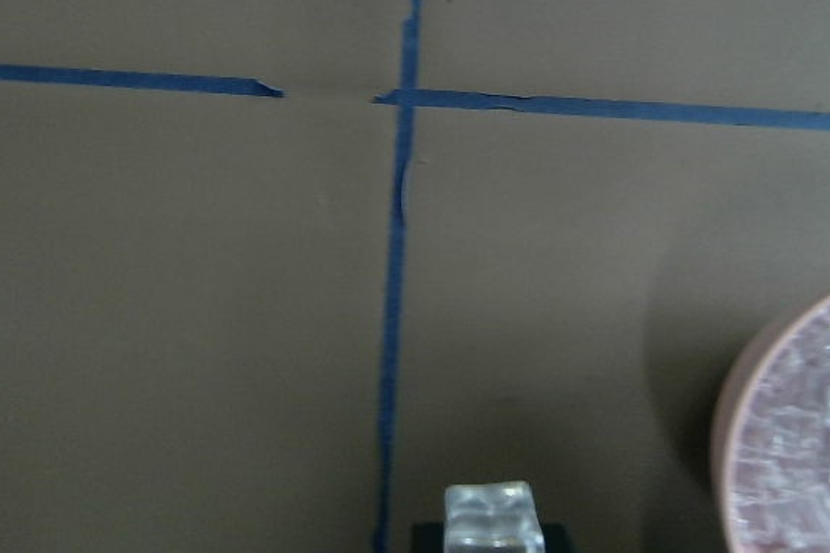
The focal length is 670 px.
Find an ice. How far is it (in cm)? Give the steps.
Location: (490, 517)
Endpoints: (447, 517), (536, 517)
Apparent size = 536 − 447 = 89 px
Physical size ≈ 2.1 cm
Depth = focal length × physical size / apparent size = 670 × 2.1 / 89 = 15.8 cm
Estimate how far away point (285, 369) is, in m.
0.401
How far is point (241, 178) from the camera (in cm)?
40.4
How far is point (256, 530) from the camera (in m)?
0.401
